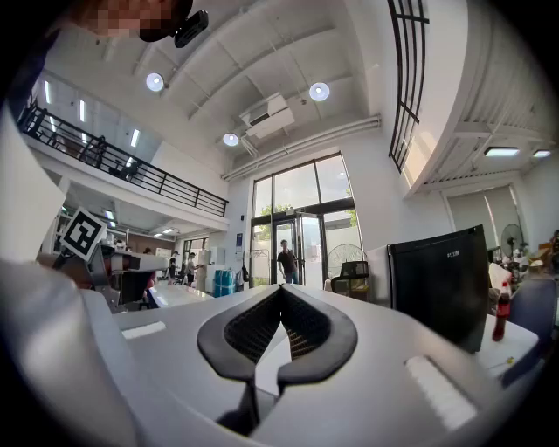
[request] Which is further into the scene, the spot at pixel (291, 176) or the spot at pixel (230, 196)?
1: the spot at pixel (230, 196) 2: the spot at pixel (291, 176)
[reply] 1
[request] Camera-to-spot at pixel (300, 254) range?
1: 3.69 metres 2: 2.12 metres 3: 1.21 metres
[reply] 1
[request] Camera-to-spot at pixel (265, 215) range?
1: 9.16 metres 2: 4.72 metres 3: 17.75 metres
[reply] 2
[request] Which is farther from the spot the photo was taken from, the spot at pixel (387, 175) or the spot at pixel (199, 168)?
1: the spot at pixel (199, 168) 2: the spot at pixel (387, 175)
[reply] 1
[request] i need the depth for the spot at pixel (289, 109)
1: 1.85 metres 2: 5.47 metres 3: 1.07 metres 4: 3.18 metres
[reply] 4
